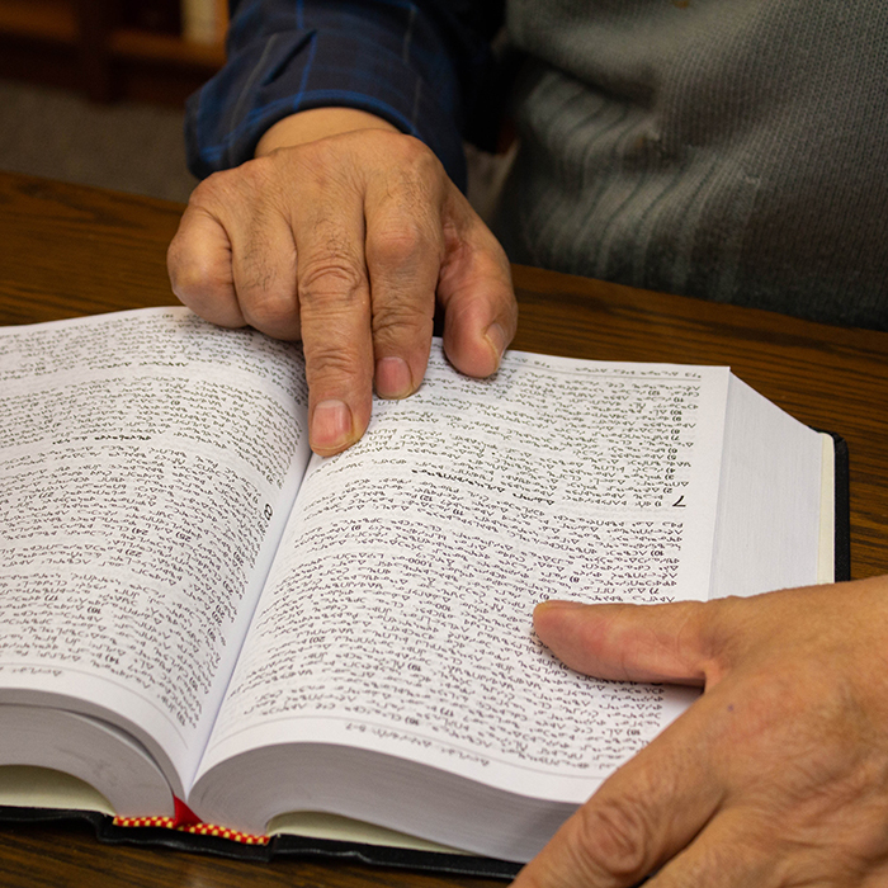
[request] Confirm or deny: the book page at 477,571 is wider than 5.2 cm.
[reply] yep
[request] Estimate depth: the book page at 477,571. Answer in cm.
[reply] 38.6 cm
